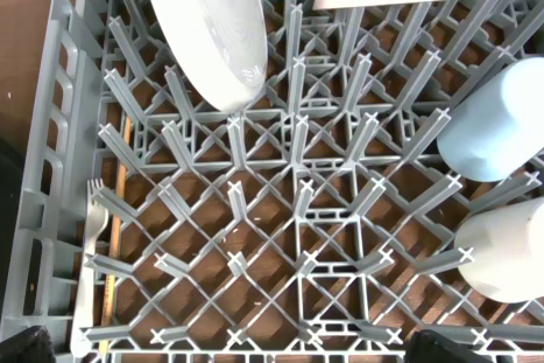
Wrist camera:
Do you see a white cup anywhere? Format: JSON Answer: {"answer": true}
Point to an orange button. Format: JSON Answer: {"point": null}
Locate a fork and estimate the distance from the camera (cm). Format: JSON Answer: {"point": [85, 280], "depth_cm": 34.1}
